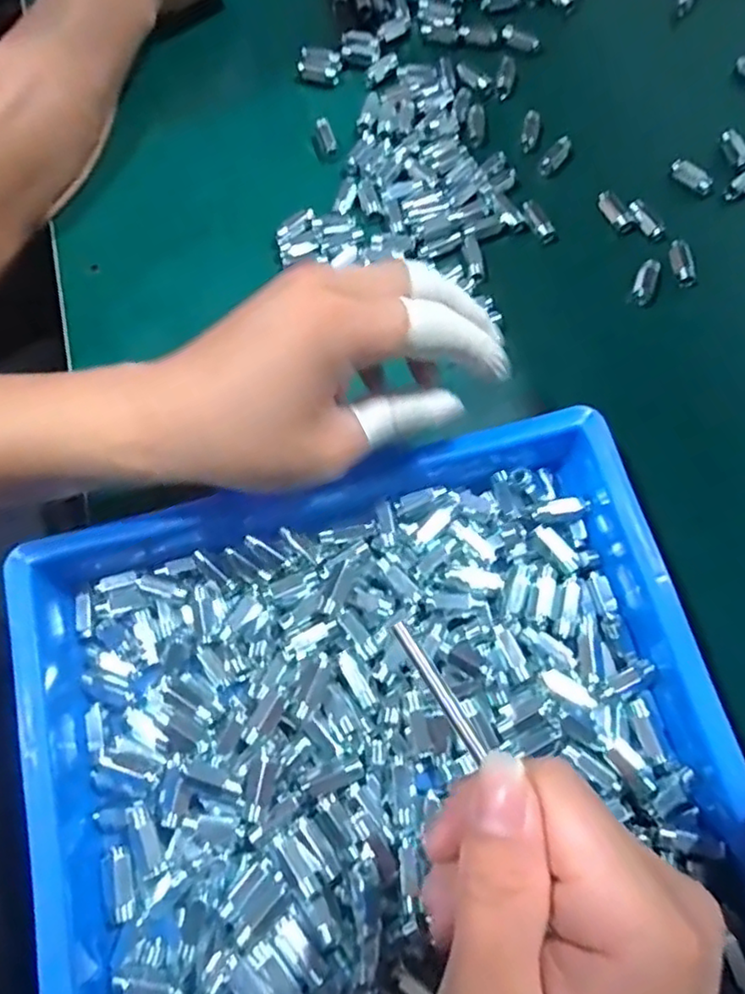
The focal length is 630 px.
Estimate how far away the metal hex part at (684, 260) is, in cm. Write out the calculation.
Edges: (675, 239), (688, 287)
Actual size: about 3.0 cm
Size in the image = sqrt((688 - 675)^2 + (287 - 239)^2) = 50 px
Depth = focal length * actual size / size in the image = 630 * 3.0 / 50 = 37.8 cm
